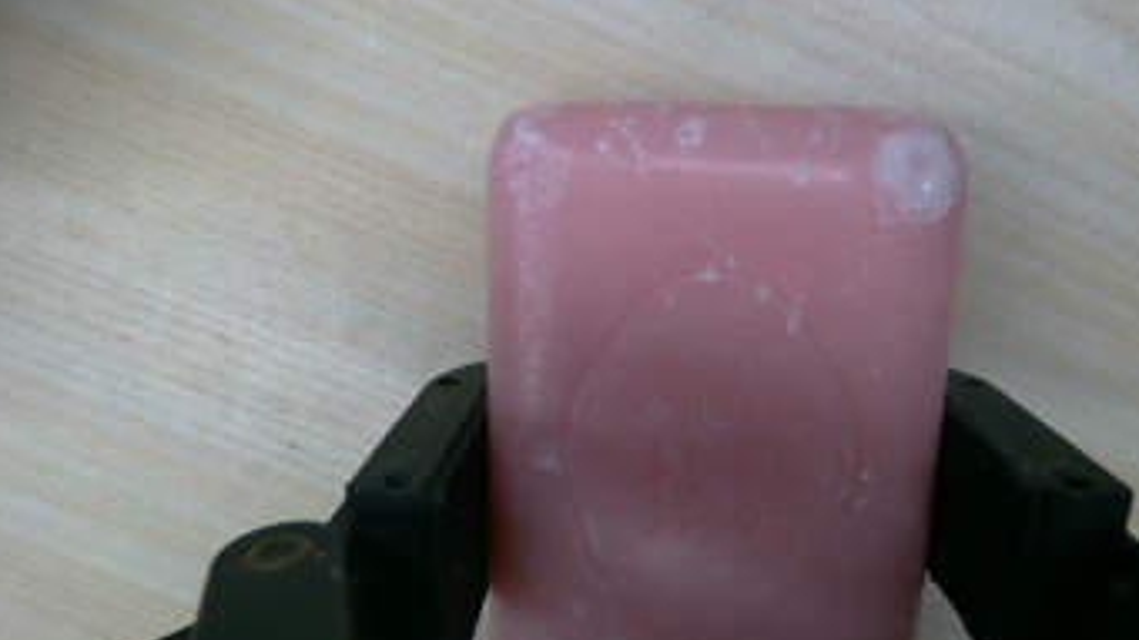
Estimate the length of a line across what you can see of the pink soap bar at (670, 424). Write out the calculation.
Real size ≈ 4.8 cm
Opposite edges: (491, 420), (936, 431)
Size in pixels = √((936 - 491)² + (431 - 420)²) = 445 px
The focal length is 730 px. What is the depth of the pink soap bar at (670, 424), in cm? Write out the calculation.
Depth = focal length · real size / size in pixels = 730 · 4.8 / 445 = 7.9 cm
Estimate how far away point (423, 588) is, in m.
0.070
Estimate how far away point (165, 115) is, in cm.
10.9
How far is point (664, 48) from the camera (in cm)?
10.3
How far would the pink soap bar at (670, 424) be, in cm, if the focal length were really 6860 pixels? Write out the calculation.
Depth = focal length · real size / size in pixels = 6860 · 4.8 / 445 = 74.0 cm
